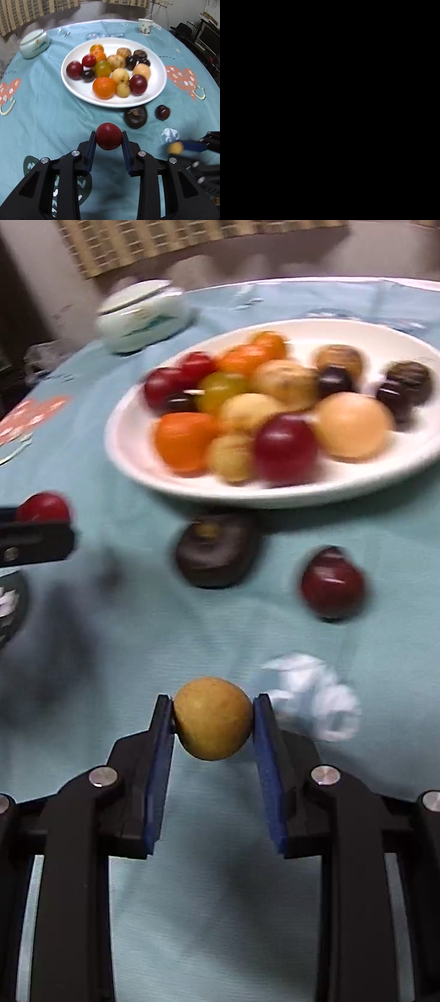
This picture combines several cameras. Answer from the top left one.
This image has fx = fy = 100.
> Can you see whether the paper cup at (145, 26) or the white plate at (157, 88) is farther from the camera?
the paper cup
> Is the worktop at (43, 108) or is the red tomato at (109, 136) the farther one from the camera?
the worktop
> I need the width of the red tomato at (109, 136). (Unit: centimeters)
roughly 3.0 cm
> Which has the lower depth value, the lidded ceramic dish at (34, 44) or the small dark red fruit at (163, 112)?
the small dark red fruit
